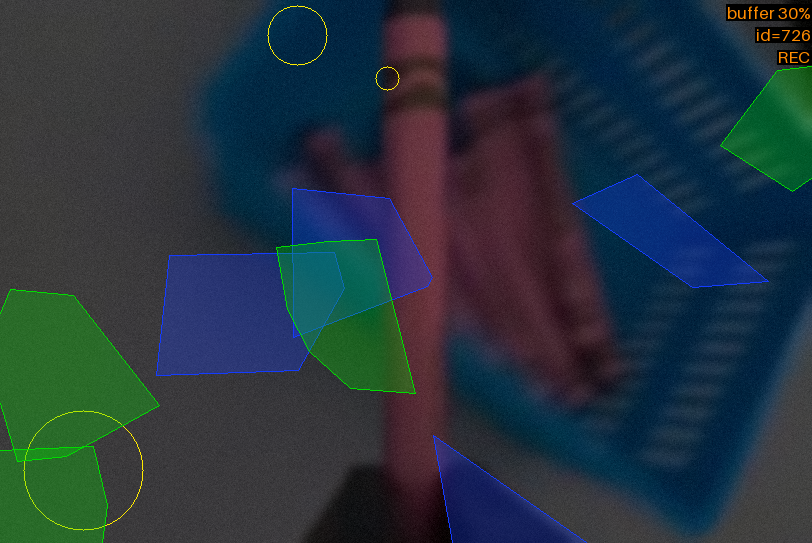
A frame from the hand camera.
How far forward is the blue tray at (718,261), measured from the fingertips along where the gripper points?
about 14.3cm
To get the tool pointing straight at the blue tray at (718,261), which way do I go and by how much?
10.1cm to the right / 0.5cm up
